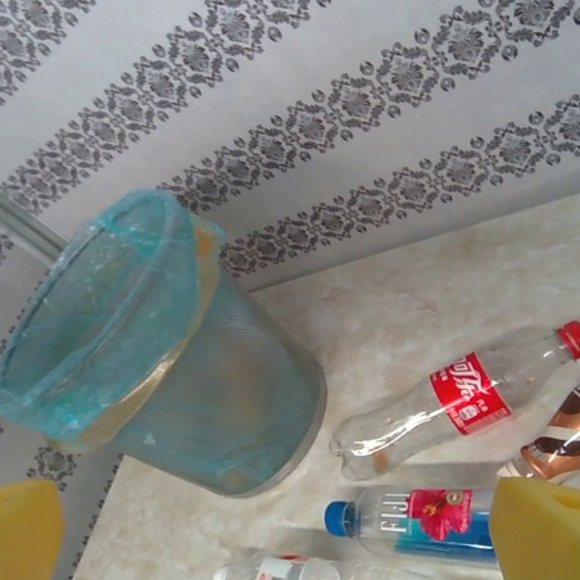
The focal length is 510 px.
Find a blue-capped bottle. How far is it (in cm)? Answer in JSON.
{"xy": [394, 520], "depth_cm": 40.1}
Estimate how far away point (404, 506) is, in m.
0.402
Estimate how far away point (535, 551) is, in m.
0.080
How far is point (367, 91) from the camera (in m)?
0.526
